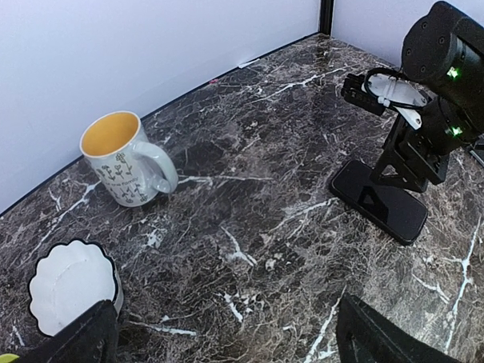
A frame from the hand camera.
**In the camera image, with column numbers increasing rightward, does the phone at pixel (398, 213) have a smaller or larger column number than the gripper? Return JSON.**
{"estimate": "larger"}

**Suppose a gust pushed the phone rightward in the camera's view. Would that bring it nearer to the patterned mug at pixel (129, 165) side to side? Return JSON.**
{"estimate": "no"}

**Is it true that the part of the small white dish at pixel (76, 277) is anywhere but the right half of the image? Return JSON.**
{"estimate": "yes"}

**The patterned mug should sit in the middle of the final image. Adding canvas is not allowed, only trimming: which side, right or left? Return JSON.**
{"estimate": "right"}

